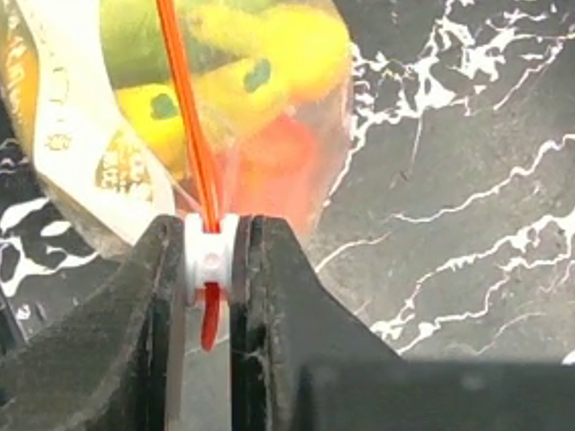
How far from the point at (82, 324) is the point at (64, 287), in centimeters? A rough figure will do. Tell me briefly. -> Approximately 34 cm.
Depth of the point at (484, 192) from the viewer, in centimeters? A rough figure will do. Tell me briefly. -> Maybe 46 cm.
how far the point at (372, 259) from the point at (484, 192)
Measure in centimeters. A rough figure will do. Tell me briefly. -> It's about 7 cm.
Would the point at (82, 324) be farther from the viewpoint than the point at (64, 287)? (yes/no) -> No
